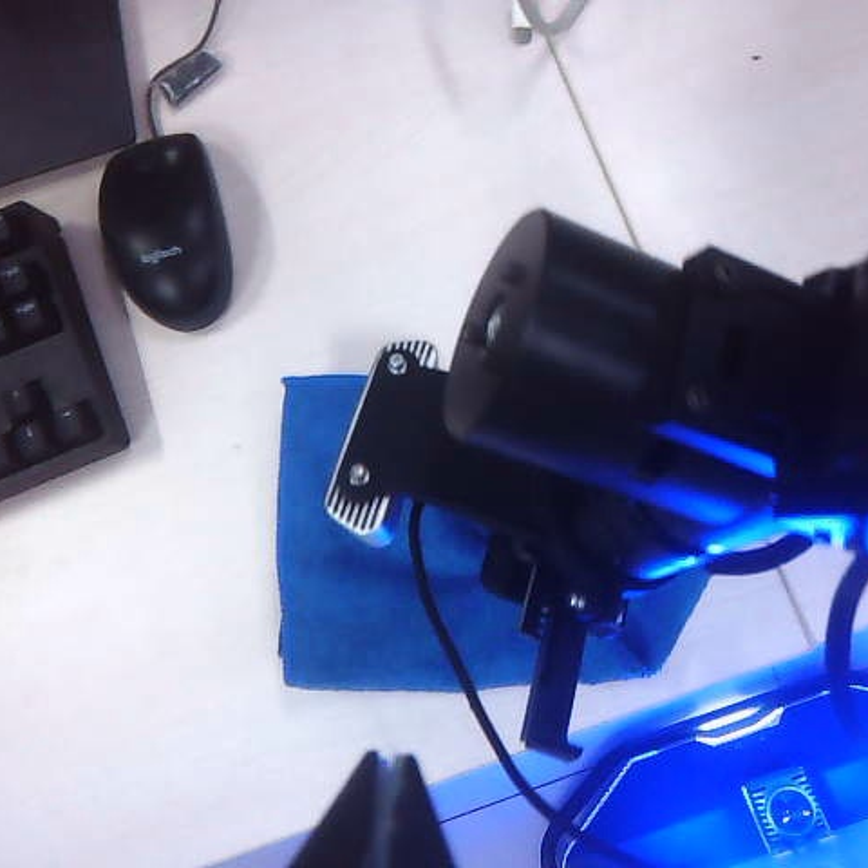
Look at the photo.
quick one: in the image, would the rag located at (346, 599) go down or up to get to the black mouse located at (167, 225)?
Up.
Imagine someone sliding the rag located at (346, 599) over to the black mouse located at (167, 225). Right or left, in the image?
Left.
